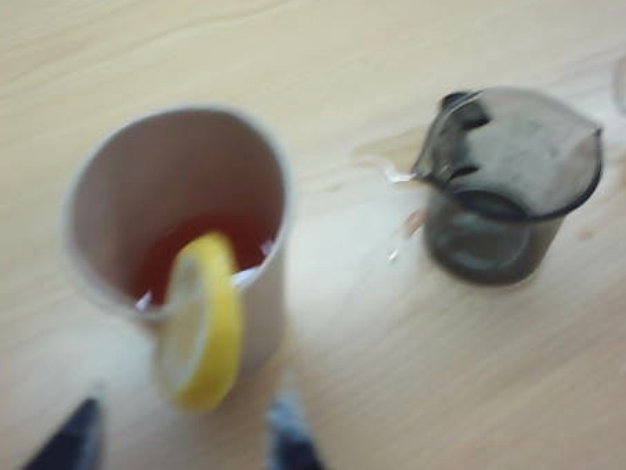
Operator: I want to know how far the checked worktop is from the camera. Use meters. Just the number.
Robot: no checked worktop in this image
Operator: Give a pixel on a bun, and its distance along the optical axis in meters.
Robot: can't see any bun
Operator: Point to the thin pale-yellow lemon slice.
Robot: (201, 321)
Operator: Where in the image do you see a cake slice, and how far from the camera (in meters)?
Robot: no cake slice in view
Operator: Estimate the camera's range to the off-white tapered paper cup at pixel (184, 220). Use meters. Just the number.
Robot: 0.253
